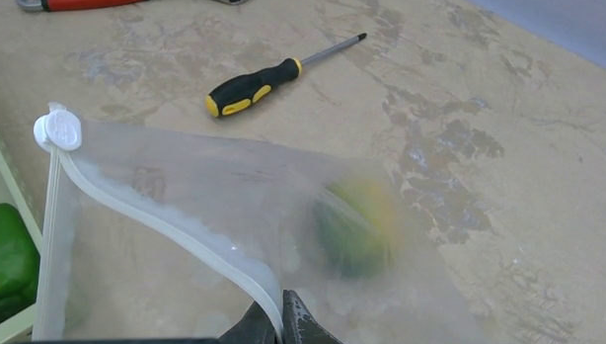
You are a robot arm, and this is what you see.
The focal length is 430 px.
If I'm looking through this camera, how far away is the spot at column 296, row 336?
9.4cm
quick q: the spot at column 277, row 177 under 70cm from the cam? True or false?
True
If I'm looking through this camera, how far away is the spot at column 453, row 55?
48.5cm
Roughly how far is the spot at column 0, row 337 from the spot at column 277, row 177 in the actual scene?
23.1cm
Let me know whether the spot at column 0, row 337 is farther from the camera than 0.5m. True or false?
False
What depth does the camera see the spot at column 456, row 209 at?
39.0cm
